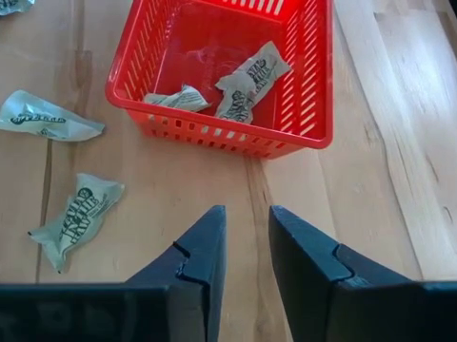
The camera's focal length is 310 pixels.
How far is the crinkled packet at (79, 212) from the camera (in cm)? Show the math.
Physical span ≈ 4.9 cm
Edge pixels: (45, 254), (106, 181)
Apparent span = √((106 − 45)² + (254 − 181)²) = 95 px
Depth = focal length × physical span / apparent span = 310 × 4.9 / 95 = 16.0 cm
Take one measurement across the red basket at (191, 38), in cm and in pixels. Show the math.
Physical span ≈ 11.6 cm
Edge pixels: (109, 79), (331, 79)
Apparent span = 331 − 109 = 222 px
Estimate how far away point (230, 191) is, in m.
0.197
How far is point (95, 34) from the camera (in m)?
0.218
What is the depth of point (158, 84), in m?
0.211
